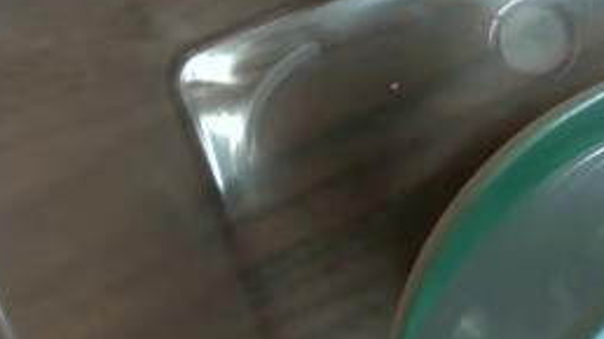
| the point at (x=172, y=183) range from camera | 182 millimetres |
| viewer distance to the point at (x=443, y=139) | 173 millimetres |
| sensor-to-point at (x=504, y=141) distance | 170 millimetres |
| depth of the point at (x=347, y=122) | 175 millimetres |
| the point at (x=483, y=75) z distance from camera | 169 millimetres |
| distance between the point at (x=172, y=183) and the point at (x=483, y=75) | 76 millimetres |
